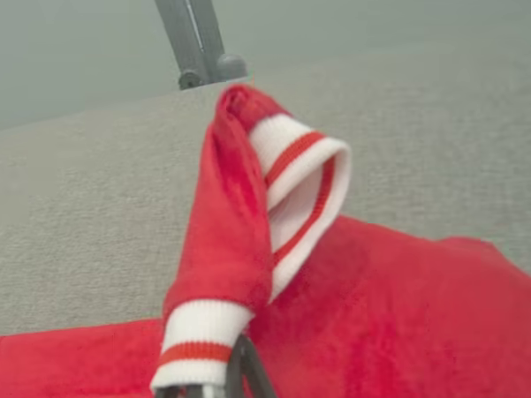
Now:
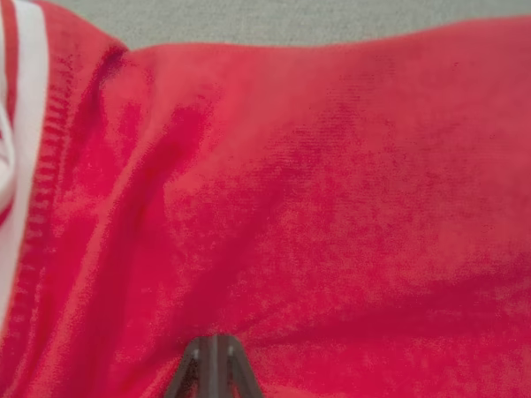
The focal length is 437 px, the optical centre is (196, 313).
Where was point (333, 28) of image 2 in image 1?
[154, 224]
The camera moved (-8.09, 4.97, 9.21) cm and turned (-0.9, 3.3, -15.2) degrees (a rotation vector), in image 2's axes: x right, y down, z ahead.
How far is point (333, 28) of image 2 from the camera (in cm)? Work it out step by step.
Match in image 1: (154, 224)
Lens distortion: small
Without the rotation = (154, 224) rotated by (0.9, -3.3, 15.2) degrees = (155, 205)
Disparity in x = 155 - 333 = -178 px
Pixels from centre = 155 - 196 = -41 px
Depth = (focal length · move right - pixels from centre · move ahead) / disparity = (437 · (-8.09) - (-41) · 9.21) / (-178) = (-3535.33 - (-377.61)) / (-178) = -3157.72 / (-178) = 17.7 cm
